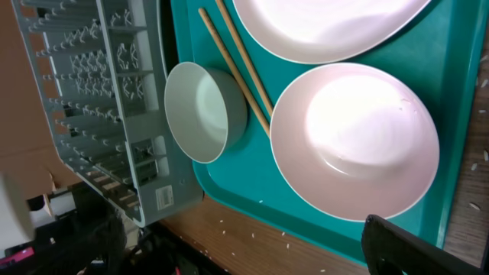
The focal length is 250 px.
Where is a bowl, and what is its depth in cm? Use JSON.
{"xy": [355, 141], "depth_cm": 21.5}
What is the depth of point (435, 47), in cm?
16.6
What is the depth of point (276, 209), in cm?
30.4
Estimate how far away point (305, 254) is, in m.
0.295
